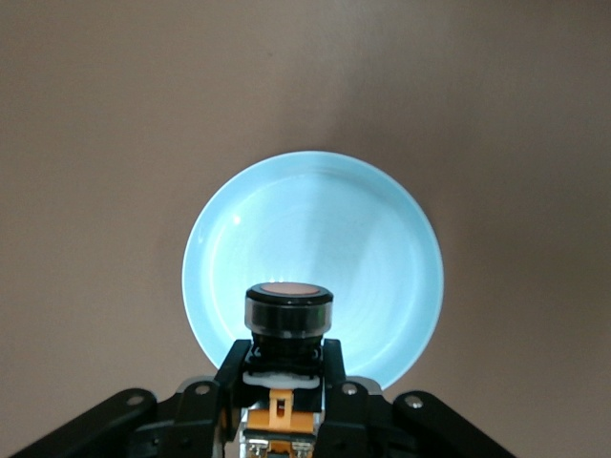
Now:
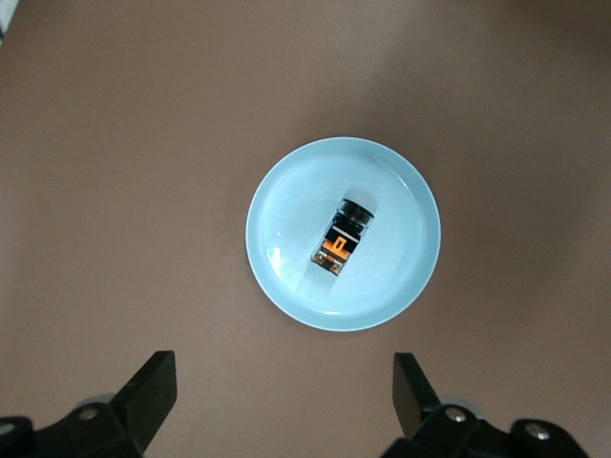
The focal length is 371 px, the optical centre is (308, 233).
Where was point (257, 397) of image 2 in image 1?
out of view
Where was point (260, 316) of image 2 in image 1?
hidden
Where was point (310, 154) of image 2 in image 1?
[257, 180]
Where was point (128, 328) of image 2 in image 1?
hidden
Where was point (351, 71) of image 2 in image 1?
[297, 67]
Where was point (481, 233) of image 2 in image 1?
[496, 250]
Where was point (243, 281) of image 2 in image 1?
[199, 352]
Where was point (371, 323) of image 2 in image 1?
hidden
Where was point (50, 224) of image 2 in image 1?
out of view
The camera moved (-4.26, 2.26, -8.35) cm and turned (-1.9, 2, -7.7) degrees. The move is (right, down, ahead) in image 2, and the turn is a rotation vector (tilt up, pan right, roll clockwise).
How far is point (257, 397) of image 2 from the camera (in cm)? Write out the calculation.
In image 1: out of view, so can't triangulate
Depth ≈ 38.5 cm
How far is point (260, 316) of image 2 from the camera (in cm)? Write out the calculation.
In image 1: hidden, so can't triangulate
Depth ≈ 37.8 cm
